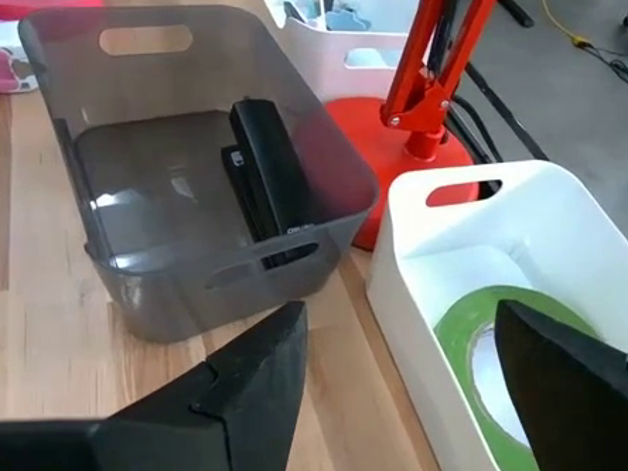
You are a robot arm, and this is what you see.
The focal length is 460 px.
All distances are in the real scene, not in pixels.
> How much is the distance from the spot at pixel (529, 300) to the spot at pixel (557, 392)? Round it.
9 inches
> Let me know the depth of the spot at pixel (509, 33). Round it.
105 inches
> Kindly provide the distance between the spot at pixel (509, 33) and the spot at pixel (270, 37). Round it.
113 inches
